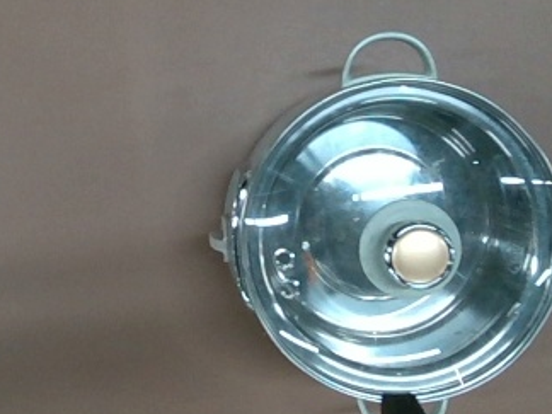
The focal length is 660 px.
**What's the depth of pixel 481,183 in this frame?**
In camera coordinates, pixel 481,183 has a depth of 0.569 m.

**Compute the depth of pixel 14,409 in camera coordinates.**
The depth of pixel 14,409 is 0.628 m.

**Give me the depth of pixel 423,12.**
The distance between the lens and pixel 423,12 is 0.608 m.

